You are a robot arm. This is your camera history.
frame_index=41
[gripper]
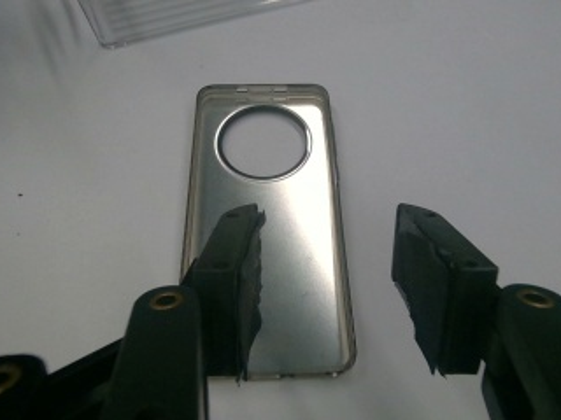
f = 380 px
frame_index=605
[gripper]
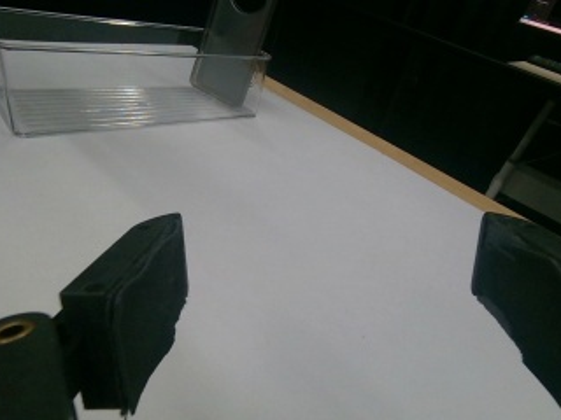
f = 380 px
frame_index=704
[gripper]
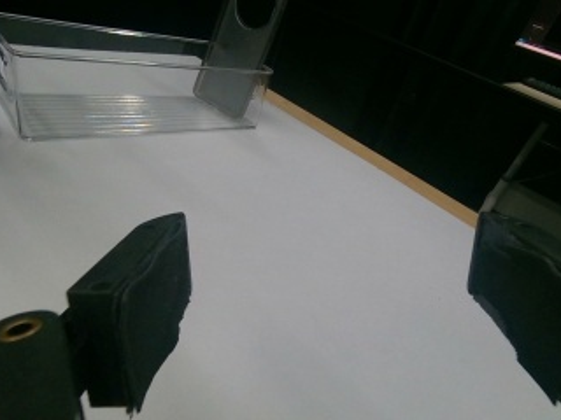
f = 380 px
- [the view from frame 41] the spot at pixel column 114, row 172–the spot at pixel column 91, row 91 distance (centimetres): 7
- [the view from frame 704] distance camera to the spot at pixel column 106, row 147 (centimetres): 35
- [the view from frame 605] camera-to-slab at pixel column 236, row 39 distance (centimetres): 44
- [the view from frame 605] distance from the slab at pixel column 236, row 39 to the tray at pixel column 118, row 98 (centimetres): 16
